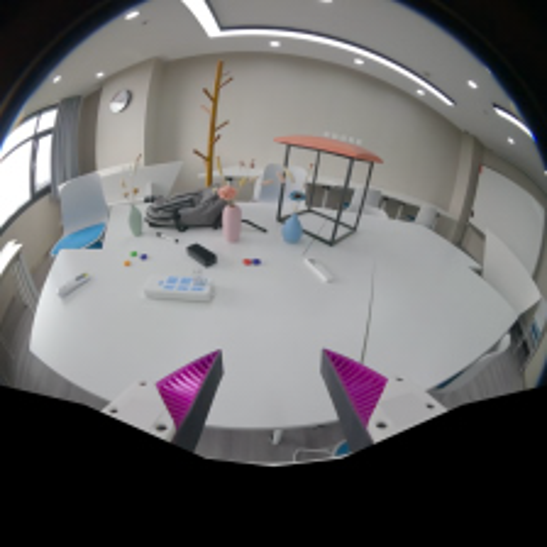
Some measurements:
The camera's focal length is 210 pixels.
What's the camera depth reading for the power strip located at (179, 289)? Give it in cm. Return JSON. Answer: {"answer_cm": 57.3}
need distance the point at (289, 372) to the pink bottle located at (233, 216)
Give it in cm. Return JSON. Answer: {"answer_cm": 63.0}
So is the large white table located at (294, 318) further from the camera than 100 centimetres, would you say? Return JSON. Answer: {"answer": false}
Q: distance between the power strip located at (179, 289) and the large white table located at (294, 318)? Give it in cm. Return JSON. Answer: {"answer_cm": 33.7}
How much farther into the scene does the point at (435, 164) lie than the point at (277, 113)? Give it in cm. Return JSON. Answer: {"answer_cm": 35.3}
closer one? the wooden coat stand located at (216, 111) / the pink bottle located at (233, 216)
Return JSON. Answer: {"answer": "pink bottle"}
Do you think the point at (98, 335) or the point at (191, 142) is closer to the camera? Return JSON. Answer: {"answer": "point at (98, 335)"}
